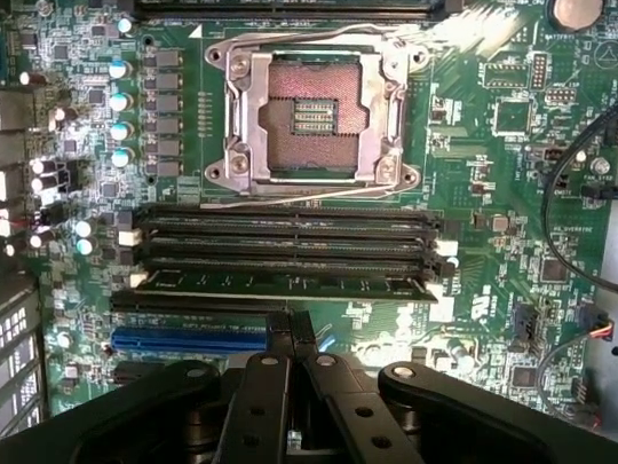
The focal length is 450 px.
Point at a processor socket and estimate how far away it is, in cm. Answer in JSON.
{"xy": [308, 115], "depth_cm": 21.1}
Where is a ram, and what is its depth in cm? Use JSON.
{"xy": [285, 282], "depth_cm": 21.6}
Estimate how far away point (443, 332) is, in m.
0.23
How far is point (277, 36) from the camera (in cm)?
20.6
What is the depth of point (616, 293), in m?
0.21
